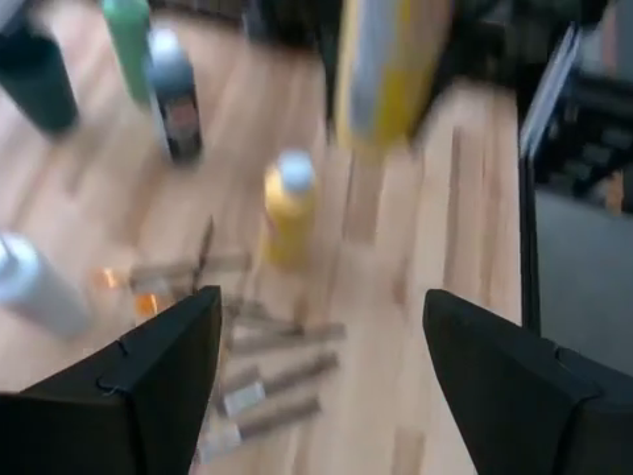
fingertips to the yellow paint bottle seen at (290, 176), forward component along the approach axis only?
Answer:
252 millimeters
How far should you strafe to line up with the yellow paint bottle seen at (290, 176)?
Answer:
left 8 millimeters
